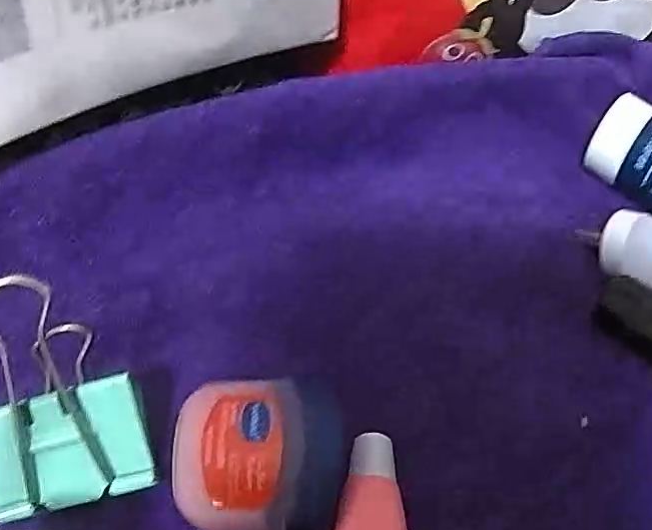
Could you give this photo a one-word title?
Clutter

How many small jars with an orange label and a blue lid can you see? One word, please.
One

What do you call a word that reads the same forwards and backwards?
A palindrome

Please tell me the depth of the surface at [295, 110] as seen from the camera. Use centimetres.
About 18.4 cm.

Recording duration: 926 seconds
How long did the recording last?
926 seconds

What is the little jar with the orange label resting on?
The purple cloth

